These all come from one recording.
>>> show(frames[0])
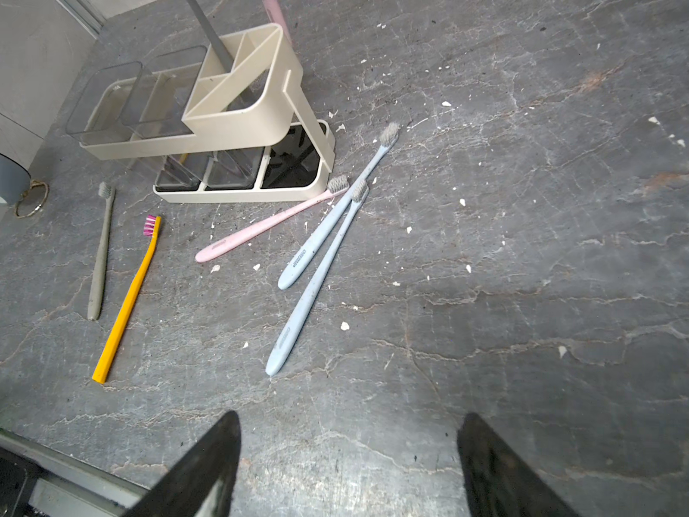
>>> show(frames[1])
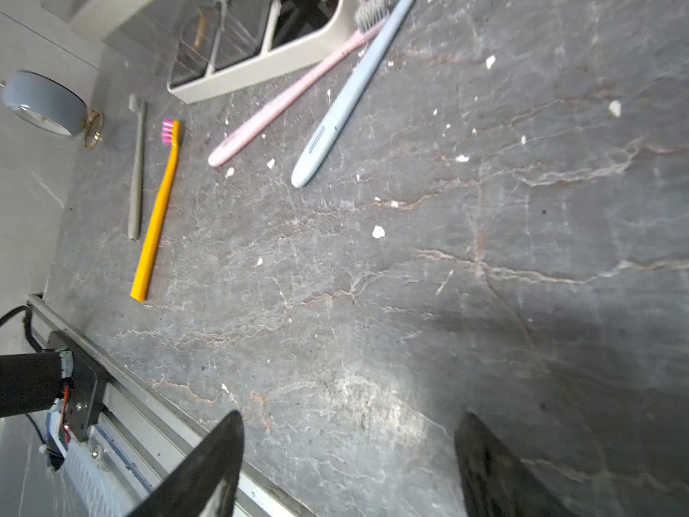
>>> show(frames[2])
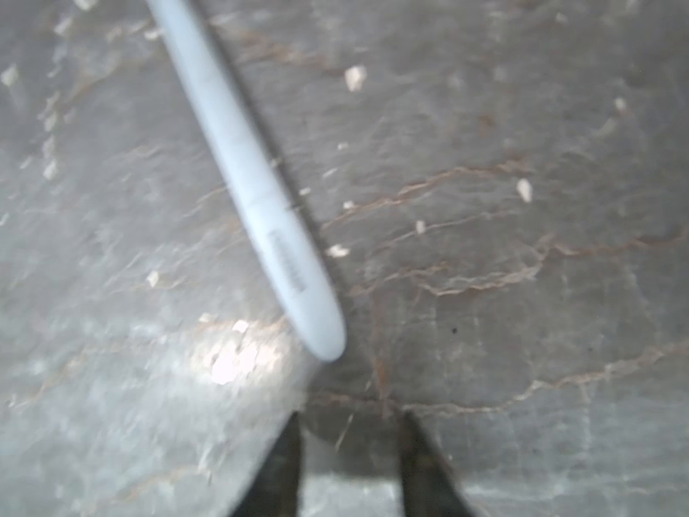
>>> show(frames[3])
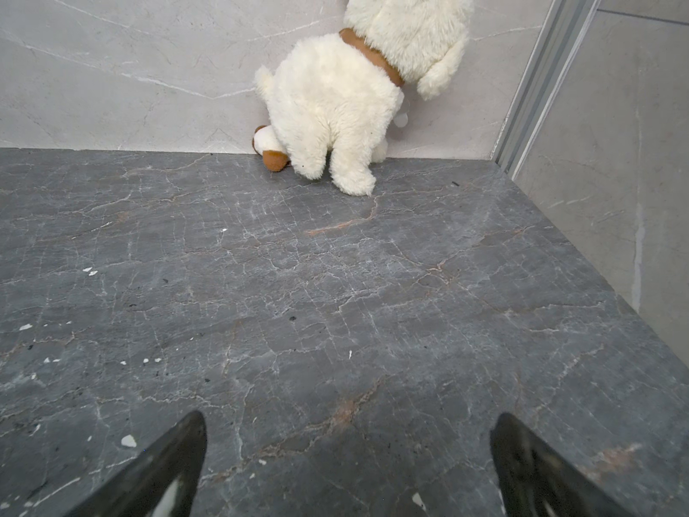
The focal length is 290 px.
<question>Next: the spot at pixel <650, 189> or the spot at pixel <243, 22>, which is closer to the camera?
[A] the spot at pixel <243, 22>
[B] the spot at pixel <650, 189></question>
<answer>B</answer>
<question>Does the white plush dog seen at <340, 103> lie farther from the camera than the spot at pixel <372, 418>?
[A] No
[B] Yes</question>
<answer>B</answer>
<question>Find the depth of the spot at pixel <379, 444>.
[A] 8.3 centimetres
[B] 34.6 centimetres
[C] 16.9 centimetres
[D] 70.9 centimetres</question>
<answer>C</answer>
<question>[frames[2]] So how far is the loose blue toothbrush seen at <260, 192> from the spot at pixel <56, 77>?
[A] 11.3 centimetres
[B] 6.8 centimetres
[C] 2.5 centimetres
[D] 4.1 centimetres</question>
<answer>B</answer>
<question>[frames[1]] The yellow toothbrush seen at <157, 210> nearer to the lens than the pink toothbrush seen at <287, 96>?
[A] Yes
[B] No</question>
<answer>B</answer>
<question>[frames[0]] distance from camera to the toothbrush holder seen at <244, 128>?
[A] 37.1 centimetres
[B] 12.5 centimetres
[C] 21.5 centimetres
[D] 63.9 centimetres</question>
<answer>C</answer>
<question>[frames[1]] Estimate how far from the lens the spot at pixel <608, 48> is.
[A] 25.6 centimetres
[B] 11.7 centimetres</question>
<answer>B</answer>
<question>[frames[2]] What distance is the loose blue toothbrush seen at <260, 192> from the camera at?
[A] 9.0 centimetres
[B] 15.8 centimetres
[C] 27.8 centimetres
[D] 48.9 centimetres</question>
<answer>A</answer>
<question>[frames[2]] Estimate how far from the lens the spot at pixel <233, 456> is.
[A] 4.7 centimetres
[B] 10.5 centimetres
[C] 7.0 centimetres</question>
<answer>B</answer>
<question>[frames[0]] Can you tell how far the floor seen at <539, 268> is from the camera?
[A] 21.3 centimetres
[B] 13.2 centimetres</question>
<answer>A</answer>
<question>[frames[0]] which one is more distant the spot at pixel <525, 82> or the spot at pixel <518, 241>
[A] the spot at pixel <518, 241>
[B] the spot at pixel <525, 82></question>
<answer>B</answer>
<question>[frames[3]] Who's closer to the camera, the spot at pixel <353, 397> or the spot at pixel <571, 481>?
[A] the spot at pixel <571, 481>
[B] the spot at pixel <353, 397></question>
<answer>A</answer>
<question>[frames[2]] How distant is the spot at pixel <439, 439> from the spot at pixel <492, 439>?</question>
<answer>1.8 centimetres</answer>
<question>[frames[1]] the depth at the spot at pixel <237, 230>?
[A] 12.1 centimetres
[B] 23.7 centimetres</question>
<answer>B</answer>
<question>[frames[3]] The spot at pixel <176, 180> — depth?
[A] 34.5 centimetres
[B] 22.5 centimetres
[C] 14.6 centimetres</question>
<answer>A</answer>
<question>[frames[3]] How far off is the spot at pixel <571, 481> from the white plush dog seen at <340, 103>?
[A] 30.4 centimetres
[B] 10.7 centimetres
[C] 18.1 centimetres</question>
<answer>A</answer>
